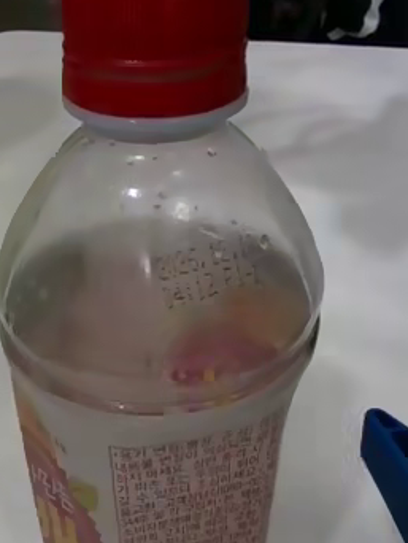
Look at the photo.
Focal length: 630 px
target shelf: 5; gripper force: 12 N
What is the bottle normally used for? Holding a drink
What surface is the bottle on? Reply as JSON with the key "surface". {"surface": "white tabletop"}
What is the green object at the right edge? It's blue, not green; it looks like a plastic handle
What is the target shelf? Shelf 5
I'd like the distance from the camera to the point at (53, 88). ~65.8 centimetres.
